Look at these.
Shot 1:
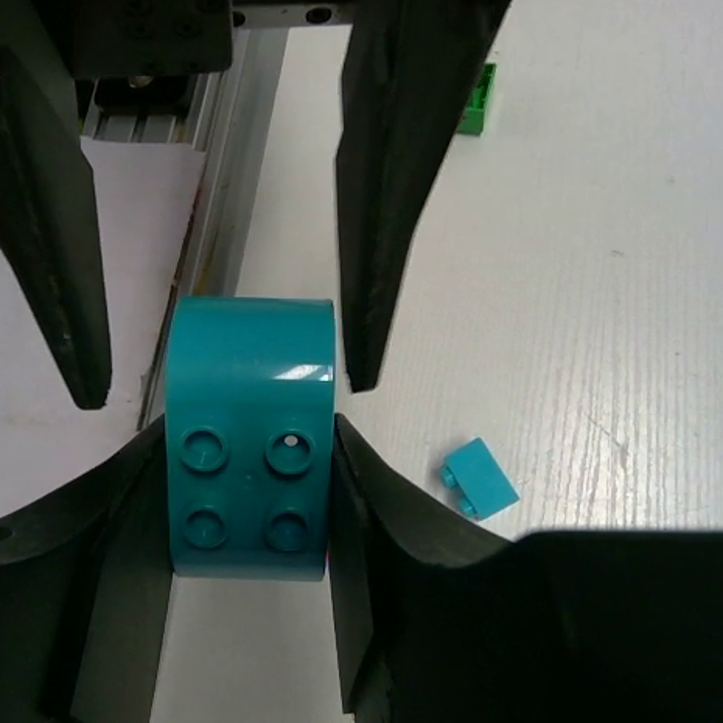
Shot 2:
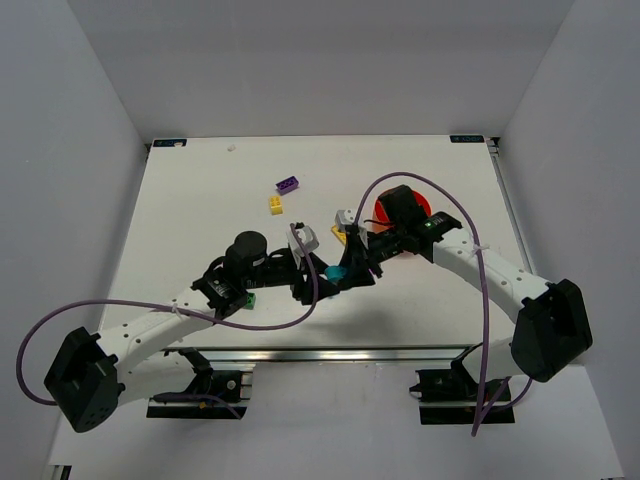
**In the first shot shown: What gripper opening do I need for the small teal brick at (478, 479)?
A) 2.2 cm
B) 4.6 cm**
A) 2.2 cm

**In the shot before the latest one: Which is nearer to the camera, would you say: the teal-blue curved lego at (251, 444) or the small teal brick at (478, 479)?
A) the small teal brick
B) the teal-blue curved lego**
B) the teal-blue curved lego

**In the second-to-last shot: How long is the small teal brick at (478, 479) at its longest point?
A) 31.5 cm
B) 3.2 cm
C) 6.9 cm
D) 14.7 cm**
B) 3.2 cm

